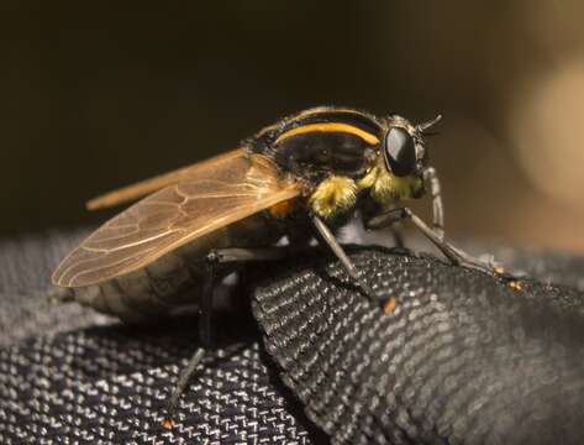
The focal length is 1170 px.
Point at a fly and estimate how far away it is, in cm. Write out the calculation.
Position in the image: (256, 214)
Edges: (56, 284), (426, 151)
Span in pixels = √((426 − 56)² + (284 − 151)²) = 393 px
Actual span ≈ 1.9 cm
Distance from the camera = focal length × actual span ÷ span in pixels = 1170 × 1.9 ÷ 393 = 5.7 cm
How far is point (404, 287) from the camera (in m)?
0.047
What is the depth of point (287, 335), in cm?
4.9
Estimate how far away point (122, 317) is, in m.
0.057
